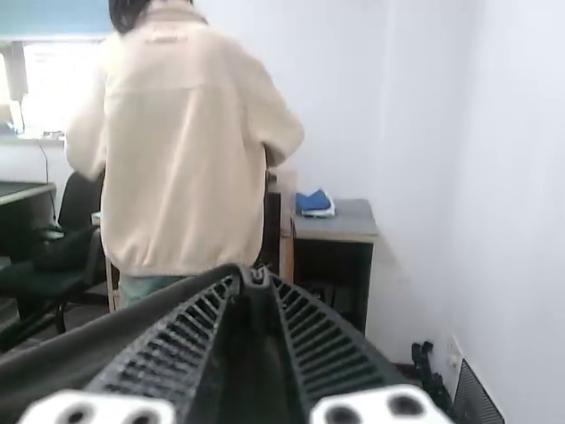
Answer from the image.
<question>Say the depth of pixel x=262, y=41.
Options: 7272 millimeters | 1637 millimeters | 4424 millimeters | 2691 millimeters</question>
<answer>1637 millimeters</answer>
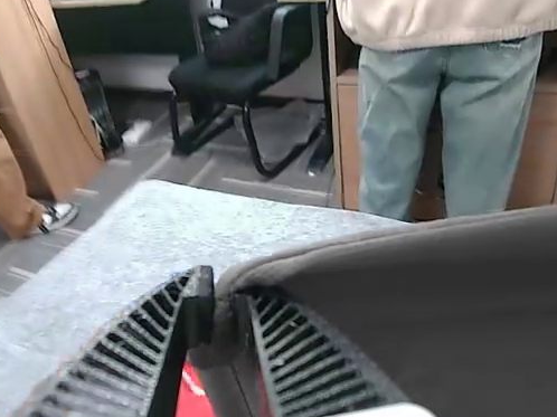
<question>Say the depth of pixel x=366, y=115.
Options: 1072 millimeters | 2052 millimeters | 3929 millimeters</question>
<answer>1072 millimeters</answer>
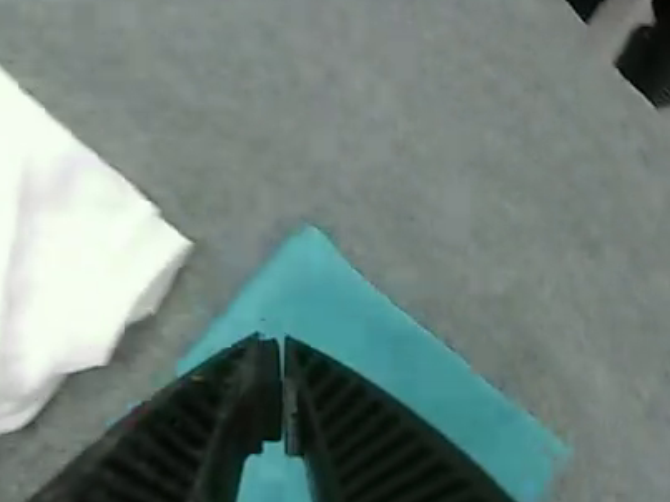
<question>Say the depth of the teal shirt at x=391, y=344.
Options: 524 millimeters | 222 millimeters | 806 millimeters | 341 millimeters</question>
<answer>341 millimeters</answer>
